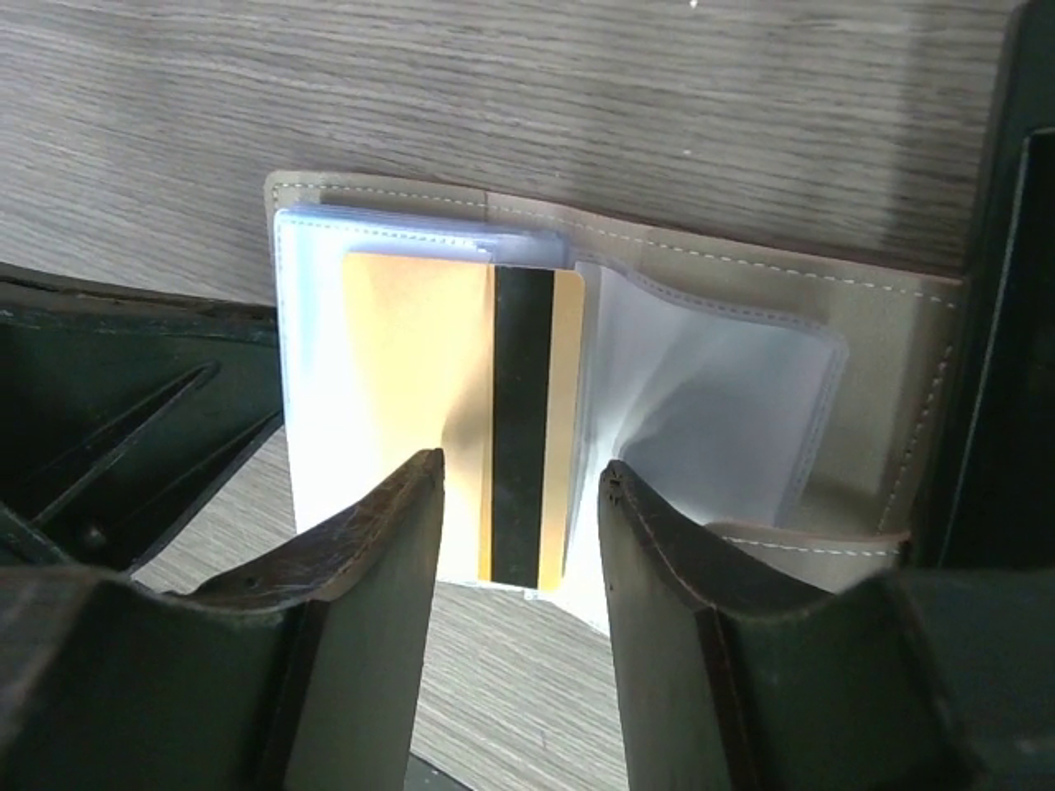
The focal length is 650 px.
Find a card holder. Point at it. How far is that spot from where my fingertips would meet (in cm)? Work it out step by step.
Where the fingertips would meet: pixel (517, 473), depth ≈ 14.9 cm
Card holder: pixel (803, 477), depth ≈ 13.1 cm
Ahead = object depth - fingertip depth = 13.1 - 14.9 = -1.8 cm
Right of the fingertips ≈ 5.9 cm
Down from the fingertips ≈ -0.1 cm
Total distance = √(ahead² + right² + down²) = √((-1.8)² + 5.9² + (-0.1)²) = 6.2 cm
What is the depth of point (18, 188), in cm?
23.2
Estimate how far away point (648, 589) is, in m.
0.09
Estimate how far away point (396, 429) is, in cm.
15.5
